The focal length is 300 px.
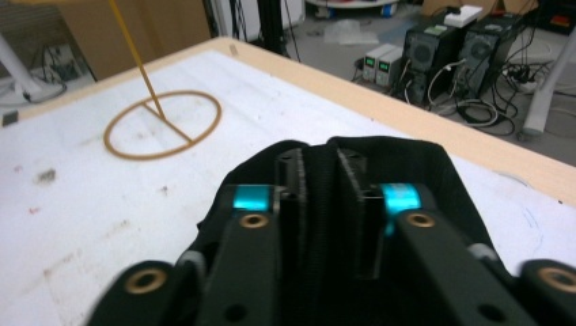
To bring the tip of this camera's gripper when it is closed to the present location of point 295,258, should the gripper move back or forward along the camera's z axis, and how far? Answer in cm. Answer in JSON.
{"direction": "back", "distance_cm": 3.2}

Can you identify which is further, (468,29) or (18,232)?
(468,29)

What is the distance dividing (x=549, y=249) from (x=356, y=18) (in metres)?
2.82

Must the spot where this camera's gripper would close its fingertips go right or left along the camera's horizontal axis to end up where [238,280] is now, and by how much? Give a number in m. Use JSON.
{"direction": "left", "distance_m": 0.017}

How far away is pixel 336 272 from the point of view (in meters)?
0.08

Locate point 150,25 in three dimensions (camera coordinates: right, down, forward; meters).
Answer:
(-0.815, -0.812, 1.733)

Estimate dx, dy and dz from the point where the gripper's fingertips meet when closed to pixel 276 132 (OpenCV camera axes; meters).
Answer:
(-0.023, -0.045, 0.264)

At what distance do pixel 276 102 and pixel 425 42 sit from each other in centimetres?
121.0

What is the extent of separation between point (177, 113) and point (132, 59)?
1646mm

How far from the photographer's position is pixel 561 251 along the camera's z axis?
23.1cm

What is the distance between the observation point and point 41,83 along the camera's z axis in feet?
6.13

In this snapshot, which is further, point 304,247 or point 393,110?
point 393,110

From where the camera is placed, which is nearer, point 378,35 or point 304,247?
point 304,247

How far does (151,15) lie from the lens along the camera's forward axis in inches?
67.32

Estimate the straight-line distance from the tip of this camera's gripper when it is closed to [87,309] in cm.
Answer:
22.6

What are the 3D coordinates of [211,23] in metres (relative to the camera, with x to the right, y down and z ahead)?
(-0.524, -0.949, 2.010)

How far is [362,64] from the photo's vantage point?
1.88 metres

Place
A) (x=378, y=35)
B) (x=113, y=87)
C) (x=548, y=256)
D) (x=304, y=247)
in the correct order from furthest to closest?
1. (x=378, y=35)
2. (x=113, y=87)
3. (x=548, y=256)
4. (x=304, y=247)

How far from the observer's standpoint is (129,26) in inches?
66.12

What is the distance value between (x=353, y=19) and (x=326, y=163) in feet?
9.45

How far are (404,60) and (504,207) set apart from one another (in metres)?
1.38

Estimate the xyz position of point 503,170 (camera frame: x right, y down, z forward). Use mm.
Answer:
(224, 8, 305)

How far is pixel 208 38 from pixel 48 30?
111.1 cm

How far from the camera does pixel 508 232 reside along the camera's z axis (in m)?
0.25

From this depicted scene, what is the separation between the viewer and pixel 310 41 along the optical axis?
2.35 metres

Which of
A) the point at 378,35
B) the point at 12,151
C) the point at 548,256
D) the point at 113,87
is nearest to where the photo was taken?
the point at 548,256

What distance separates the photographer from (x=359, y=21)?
2.59 m
